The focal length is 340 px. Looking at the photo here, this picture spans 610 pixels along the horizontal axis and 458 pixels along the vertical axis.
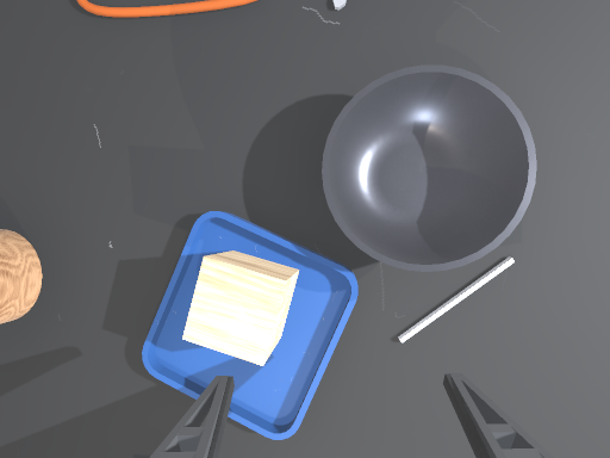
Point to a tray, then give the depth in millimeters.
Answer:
(300, 342), 179 millimeters

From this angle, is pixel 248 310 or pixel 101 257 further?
pixel 101 257

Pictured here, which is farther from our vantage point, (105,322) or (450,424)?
(105,322)

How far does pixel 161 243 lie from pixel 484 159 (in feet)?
0.570

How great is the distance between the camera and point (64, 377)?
201mm

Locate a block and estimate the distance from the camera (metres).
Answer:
(240, 305), 0.144 metres

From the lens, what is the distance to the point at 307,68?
0.592ft

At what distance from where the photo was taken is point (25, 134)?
203mm

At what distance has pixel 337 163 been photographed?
0.158 meters

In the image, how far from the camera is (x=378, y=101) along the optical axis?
0.156 metres

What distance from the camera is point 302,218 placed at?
0.595 feet

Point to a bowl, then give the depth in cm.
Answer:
(429, 168), 16.9 cm

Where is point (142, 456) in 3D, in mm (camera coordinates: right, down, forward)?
(-93, 130, 194)

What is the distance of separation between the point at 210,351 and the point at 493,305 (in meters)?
0.150

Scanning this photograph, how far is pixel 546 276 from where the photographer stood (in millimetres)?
165

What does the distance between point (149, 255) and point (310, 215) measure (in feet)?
0.312

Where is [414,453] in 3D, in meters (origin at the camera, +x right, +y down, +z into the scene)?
(0.056, 0.115, 0.174)

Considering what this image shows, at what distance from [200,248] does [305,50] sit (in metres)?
0.120

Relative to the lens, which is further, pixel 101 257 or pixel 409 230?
pixel 101 257

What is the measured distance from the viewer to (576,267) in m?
0.164
